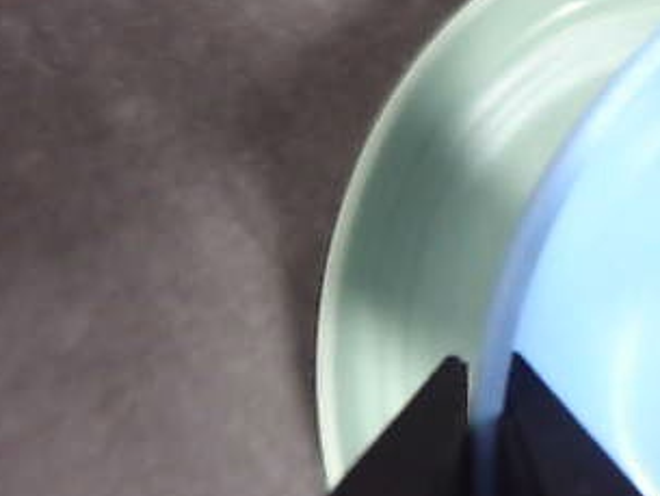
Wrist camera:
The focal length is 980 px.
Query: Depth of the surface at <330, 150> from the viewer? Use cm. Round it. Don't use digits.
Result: Twenty-two centimetres.
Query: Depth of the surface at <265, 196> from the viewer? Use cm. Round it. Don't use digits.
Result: Twenty-two centimetres.
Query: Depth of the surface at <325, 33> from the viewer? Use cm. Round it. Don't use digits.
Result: Twenty-two centimetres.
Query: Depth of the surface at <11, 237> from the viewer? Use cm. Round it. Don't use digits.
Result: Twenty-one centimetres.
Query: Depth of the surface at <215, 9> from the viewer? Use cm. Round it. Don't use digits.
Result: Twenty-two centimetres.
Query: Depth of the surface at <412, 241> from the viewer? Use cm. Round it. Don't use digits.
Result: Twenty-one centimetres.
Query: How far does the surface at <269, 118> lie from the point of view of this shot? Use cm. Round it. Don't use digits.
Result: Twenty-two centimetres.
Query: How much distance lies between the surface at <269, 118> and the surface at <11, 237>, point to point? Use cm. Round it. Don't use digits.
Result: Six centimetres.
